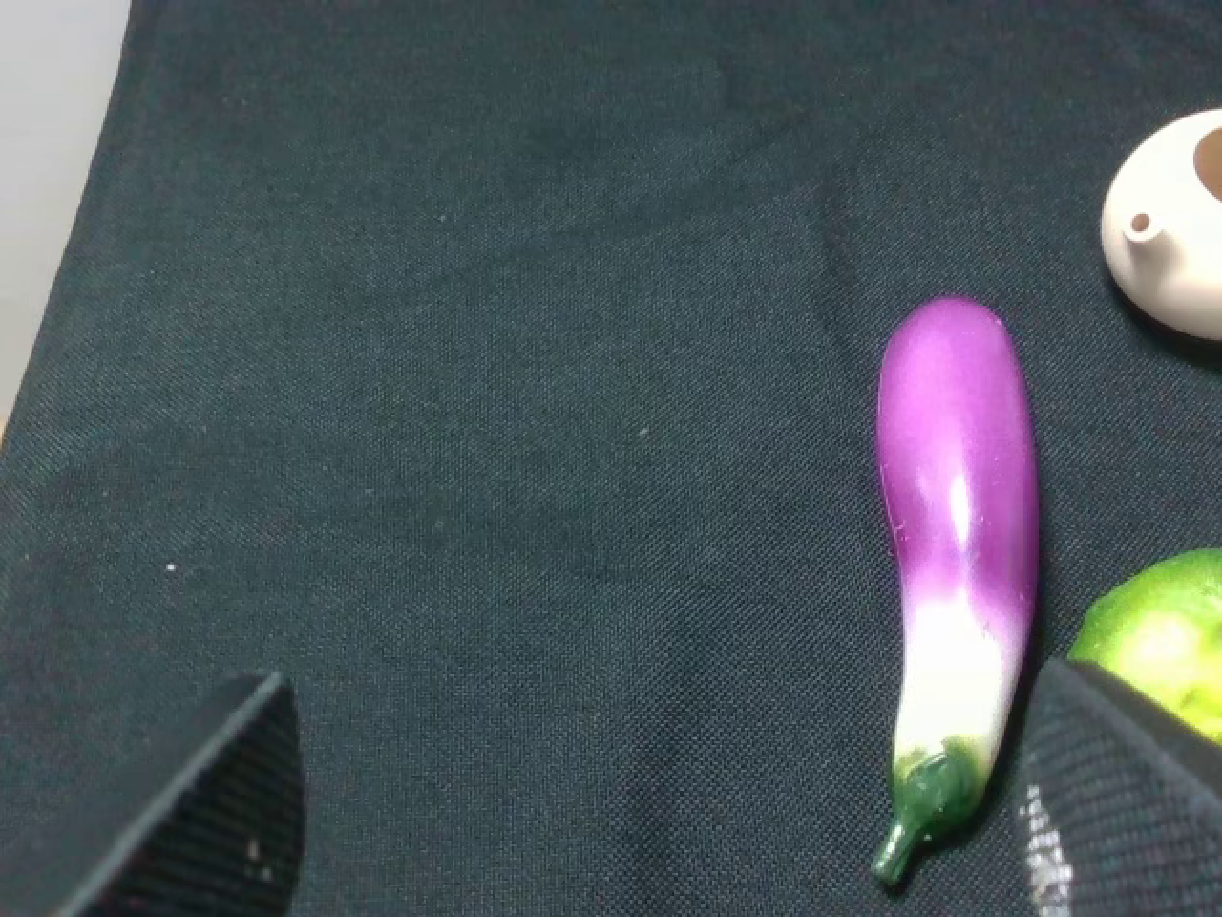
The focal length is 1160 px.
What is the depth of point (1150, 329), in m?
0.44
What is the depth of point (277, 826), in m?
0.11
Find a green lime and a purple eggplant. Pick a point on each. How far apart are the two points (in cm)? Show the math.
Green lime: pixel (1152, 631), depth ≈ 32.4 cm
Purple eggplant: pixel (957, 444), depth ≈ 36.9 cm
Offset across the image ≈ 6.6 cm
Depth offset = 36.9 - 32.4 = 4.5 cm
Total distance = √(offset across the image² + depth offset²) = √(6.6² + 4.5²) = 8.0 cm
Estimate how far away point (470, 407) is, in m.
0.43
